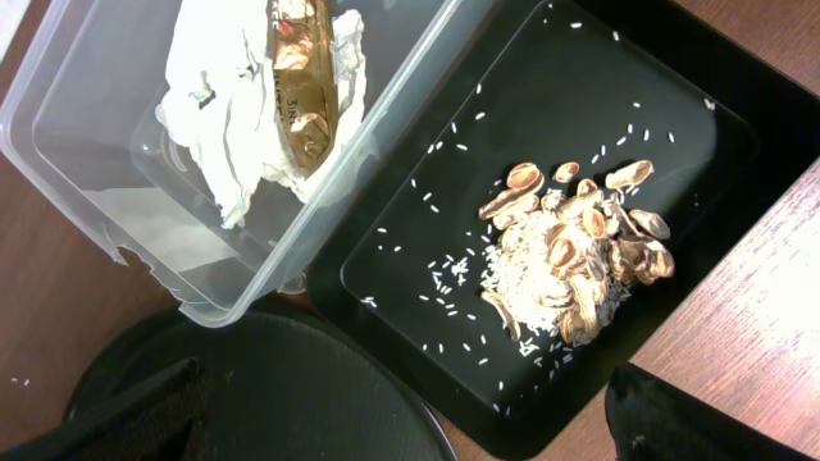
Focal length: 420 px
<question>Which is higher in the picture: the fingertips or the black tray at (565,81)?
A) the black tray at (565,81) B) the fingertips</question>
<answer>A</answer>
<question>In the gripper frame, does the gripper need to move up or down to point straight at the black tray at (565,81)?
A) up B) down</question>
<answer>A</answer>
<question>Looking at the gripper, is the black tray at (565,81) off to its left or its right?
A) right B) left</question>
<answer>A</answer>
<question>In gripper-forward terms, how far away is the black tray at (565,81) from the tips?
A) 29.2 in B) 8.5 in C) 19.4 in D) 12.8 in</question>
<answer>B</answer>
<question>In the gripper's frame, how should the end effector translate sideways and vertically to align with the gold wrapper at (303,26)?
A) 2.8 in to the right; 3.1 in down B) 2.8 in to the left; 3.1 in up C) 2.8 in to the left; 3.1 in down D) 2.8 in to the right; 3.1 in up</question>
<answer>B</answer>
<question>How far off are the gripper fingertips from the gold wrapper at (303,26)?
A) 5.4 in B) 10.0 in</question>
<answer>B</answer>
